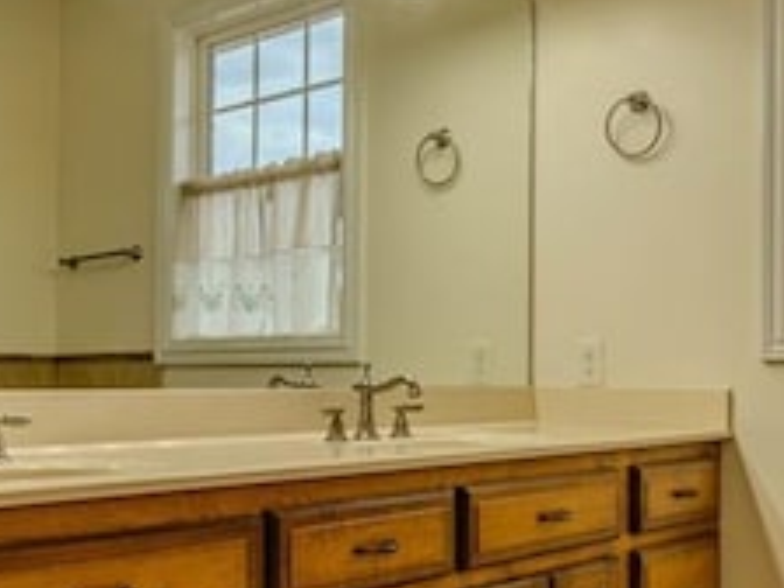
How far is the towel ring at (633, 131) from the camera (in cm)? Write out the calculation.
Edge pixels: (637, 90), (637, 163)
Actual size ≈ 18.1 cm
Apparent size = 163 - 90 = 73 px
Focal length ≈ 1110 px
Distance = focal length * actual size / apparent size = 1110 * 18.1 / 73 = 275.2 cm
